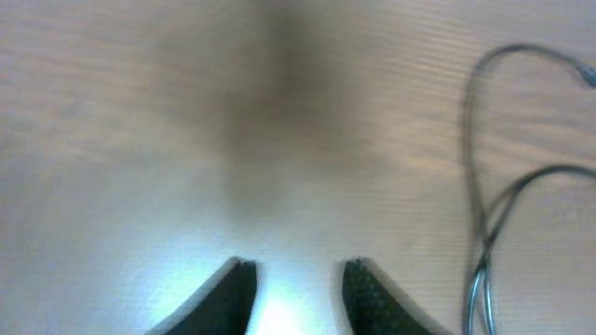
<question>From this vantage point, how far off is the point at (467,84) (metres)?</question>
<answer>Around 0.247 m.</answer>
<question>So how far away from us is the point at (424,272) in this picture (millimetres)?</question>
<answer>The depth is 229 mm.</answer>
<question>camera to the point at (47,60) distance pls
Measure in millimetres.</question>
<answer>189 mm, roughly.</answer>
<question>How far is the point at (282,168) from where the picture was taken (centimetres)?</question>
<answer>21.3 cm, roughly.</answer>
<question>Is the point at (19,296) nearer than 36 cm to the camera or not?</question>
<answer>yes</answer>
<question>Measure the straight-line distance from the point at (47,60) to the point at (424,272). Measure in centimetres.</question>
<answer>Roughly 29.6 cm in a straight line.</answer>
